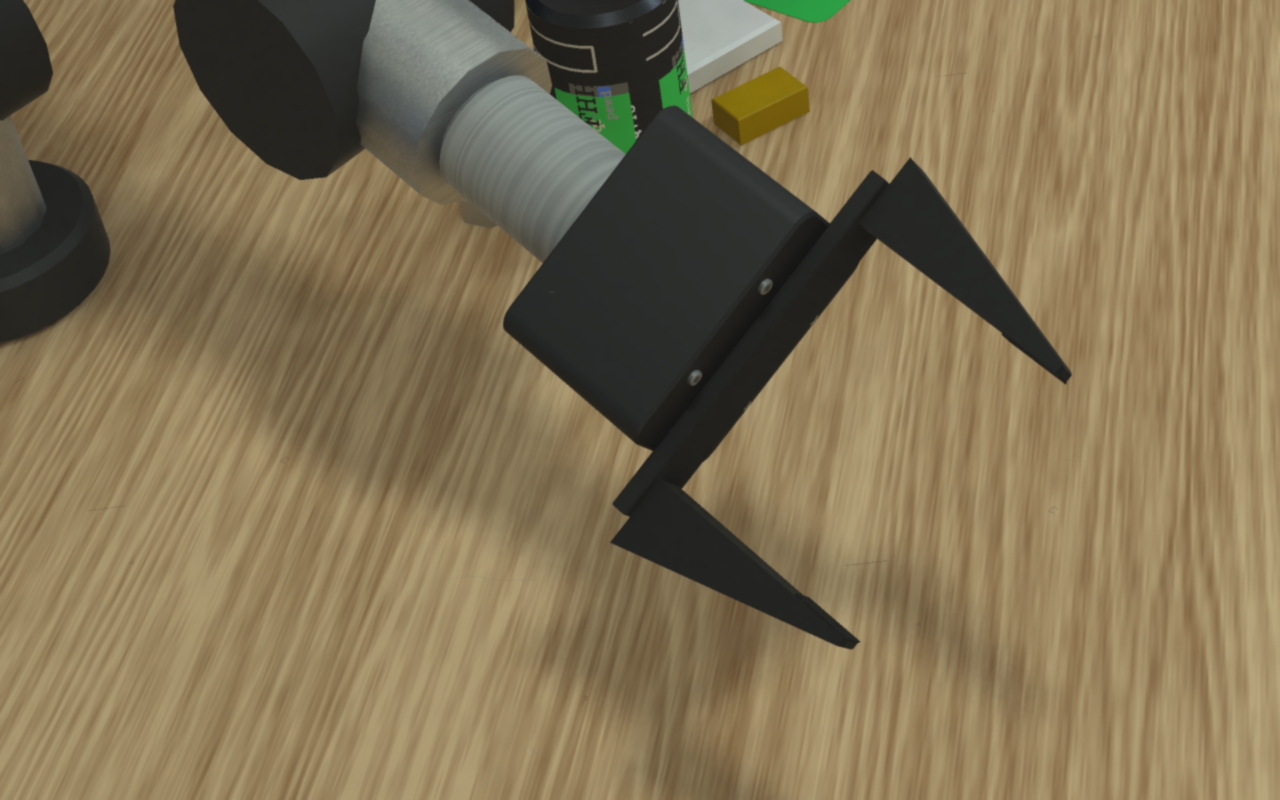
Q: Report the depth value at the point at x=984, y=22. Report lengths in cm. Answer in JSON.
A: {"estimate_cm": 108.9}
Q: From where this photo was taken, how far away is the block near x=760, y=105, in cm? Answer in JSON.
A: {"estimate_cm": 103.5}
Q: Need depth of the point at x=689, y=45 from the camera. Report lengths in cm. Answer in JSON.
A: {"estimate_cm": 107.9}
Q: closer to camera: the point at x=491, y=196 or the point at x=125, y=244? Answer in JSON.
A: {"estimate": "point at x=491, y=196"}
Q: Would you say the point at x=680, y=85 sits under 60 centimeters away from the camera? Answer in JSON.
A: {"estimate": false}
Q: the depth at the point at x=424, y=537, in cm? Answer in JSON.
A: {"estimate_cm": 87.6}
